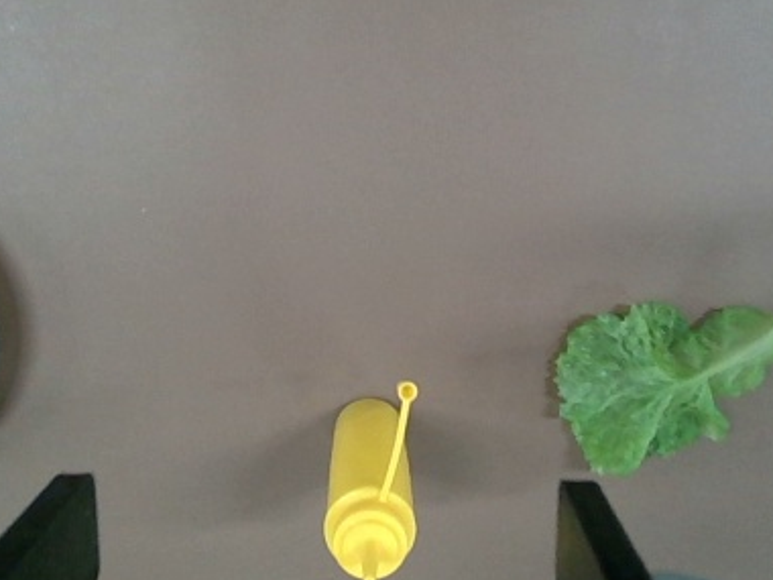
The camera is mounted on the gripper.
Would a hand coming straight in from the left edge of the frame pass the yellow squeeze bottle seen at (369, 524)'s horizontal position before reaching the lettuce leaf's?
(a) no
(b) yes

(b) yes

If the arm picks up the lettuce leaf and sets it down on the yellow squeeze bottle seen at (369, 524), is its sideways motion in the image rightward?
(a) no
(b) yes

(a) no

